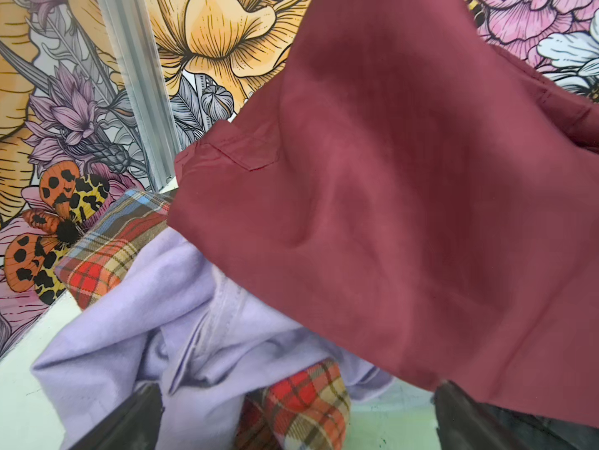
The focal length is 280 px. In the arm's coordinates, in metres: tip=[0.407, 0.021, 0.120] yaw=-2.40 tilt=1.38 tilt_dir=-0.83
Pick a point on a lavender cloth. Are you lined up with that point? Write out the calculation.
Lavender cloth: pixel (252, 350)
Going straight down, the gripper lands at: (296, 424)
Gap right in the image ≈ -0.019 m
Gap up in the image ≈ 0.025 m
Image right, in the arm's axes = (cos(yaw), sin(yaw)) = (cos(-2.40), sin(-2.40)) = (-0.737, -0.675)
Image up, in the arm's axes = (-sin(yaw), cos(yaw)) = (0.675, -0.737)
Move = gap right × image right + gap up × image up = -0.019 × (-0.737, -0.675) + 0.025 × (0.675, -0.737) = (0.031, -0.006) m
Target = tip + move = (0.407, 0.021) + (0.031, -0.006) = (0.438, 0.015) m
Length of the move = √(0.031² + (-0.006)²) = 0.032 m
Lined up (within 0.02 m)? 0.032 ≥ 0.02, so no
